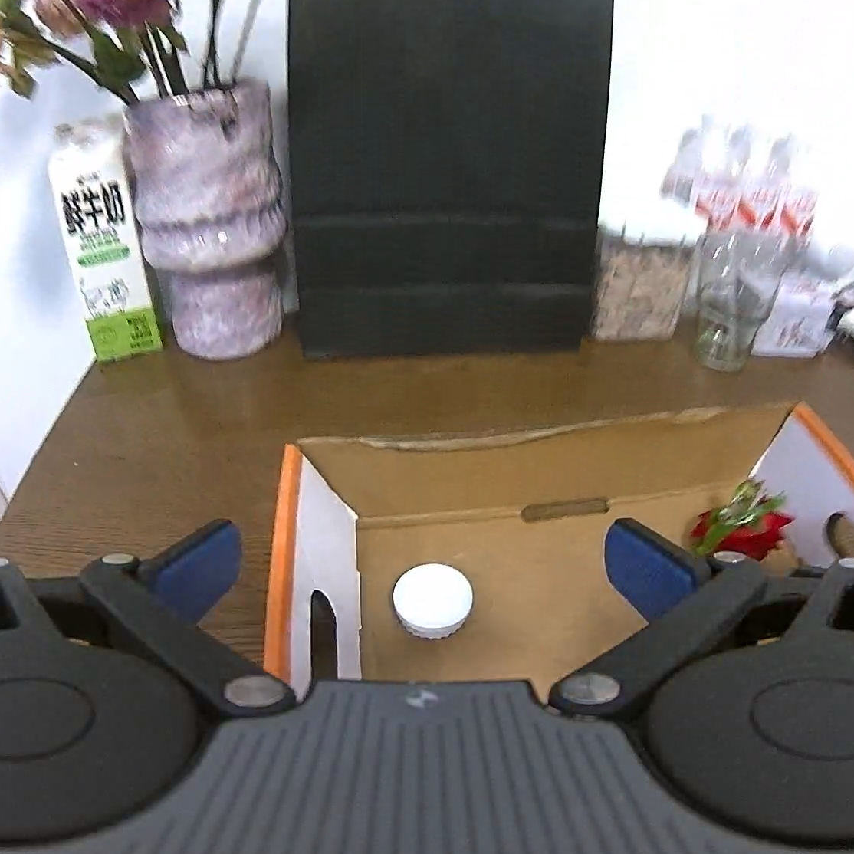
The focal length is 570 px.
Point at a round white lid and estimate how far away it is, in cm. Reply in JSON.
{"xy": [435, 598], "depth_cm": 28.3}
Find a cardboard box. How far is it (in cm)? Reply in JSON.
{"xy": [520, 511], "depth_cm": 35.0}
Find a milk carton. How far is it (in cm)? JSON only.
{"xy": [90, 179], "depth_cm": 41.4}
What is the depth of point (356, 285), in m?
0.48
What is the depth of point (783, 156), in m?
0.51
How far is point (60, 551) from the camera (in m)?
0.32
